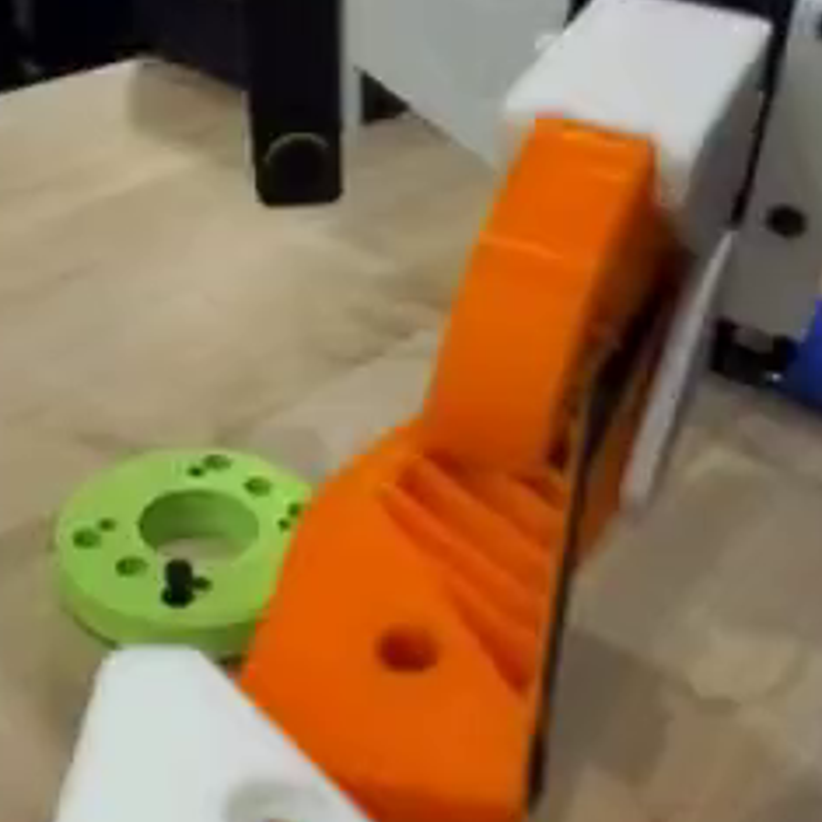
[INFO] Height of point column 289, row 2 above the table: 0.18 m
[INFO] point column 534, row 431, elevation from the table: 0.19 m
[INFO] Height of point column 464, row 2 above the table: 0.19 m
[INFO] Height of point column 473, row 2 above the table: 0.20 m
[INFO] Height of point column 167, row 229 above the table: 0.00 m
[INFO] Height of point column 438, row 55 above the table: 0.18 m
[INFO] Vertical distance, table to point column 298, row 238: 0.00 m
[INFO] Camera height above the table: 0.28 m
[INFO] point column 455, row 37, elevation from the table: 0.19 m
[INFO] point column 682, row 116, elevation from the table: 0.22 m
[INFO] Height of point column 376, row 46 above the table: 0.17 m
